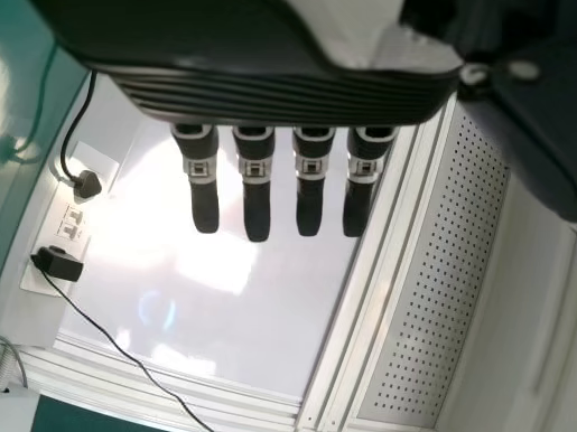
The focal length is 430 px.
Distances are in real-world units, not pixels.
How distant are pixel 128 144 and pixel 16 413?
40.2cm

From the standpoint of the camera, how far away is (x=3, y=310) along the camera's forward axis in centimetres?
43.8

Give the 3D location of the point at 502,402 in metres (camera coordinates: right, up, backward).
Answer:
(0.409, -0.360, -0.721)

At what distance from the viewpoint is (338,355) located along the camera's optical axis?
70.9 centimetres

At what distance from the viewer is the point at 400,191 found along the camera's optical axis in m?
0.755

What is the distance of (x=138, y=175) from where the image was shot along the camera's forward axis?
585 mm

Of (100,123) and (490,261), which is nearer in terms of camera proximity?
(100,123)

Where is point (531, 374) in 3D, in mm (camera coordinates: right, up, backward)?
(451, -297, -694)

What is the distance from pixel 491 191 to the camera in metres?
0.870

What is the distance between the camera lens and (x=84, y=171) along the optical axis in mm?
496

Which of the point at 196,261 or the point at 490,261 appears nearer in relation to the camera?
the point at 196,261

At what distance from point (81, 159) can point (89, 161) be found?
1.3cm

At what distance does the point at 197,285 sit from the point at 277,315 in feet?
0.456

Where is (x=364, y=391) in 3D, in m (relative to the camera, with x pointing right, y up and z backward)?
(0.135, -0.314, -0.728)

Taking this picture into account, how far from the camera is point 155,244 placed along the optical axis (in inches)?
23.55

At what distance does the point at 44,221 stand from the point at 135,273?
160 millimetres

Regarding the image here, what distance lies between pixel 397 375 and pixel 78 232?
59.9 cm

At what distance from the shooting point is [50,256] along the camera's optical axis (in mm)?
448

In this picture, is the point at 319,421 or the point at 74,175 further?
the point at 319,421

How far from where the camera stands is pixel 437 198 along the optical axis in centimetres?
79.5

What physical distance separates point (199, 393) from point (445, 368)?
49.7 centimetres
